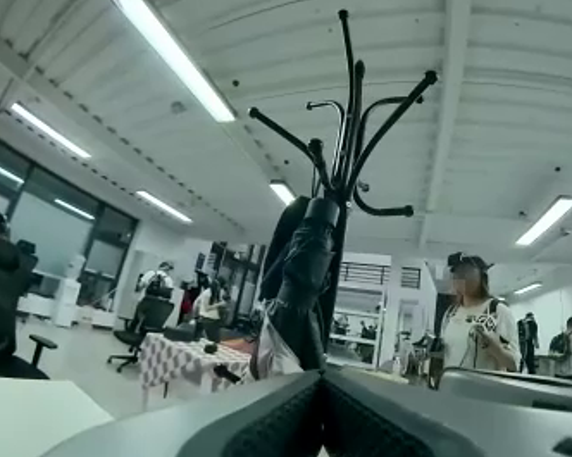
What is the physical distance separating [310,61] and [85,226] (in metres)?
4.85

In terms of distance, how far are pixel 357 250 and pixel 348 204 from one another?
3.69 meters

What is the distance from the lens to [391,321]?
3.46m

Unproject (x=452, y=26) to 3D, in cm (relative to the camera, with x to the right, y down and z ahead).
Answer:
(87.0, -112.7, 105.9)

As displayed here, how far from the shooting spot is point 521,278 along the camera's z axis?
353.1cm

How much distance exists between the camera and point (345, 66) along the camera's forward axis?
1.72 metres

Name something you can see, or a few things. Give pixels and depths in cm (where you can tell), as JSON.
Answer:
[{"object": "umbrella", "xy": [298, 271]}, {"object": "rack", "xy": [348, 133], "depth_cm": 47.3}]

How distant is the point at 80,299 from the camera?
13.684 ft

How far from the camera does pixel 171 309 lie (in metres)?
3.57

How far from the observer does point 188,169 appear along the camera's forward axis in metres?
3.76

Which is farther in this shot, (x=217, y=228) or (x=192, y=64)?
(x=217, y=228)

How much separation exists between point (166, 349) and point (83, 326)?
3986 millimetres

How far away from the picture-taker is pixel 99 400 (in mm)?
1870

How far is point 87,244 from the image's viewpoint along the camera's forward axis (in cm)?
435.7

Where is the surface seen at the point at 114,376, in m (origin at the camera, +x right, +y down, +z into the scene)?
(-2.047, 1.689, 2.536)

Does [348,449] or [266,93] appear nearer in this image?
[348,449]

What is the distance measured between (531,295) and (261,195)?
5.13 meters

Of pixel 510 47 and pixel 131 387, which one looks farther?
pixel 131 387
